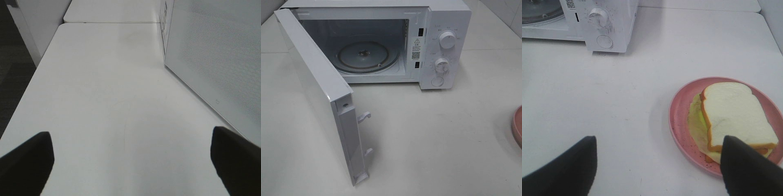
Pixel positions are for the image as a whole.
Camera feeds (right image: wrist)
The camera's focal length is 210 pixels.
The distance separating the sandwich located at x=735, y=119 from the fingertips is 26.8 cm.
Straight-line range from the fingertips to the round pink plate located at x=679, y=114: 29.9 cm.
